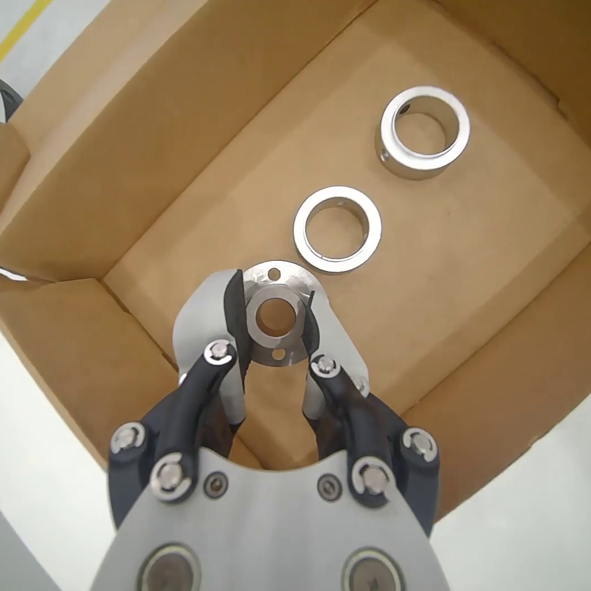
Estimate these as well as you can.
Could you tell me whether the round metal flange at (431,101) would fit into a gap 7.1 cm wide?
yes
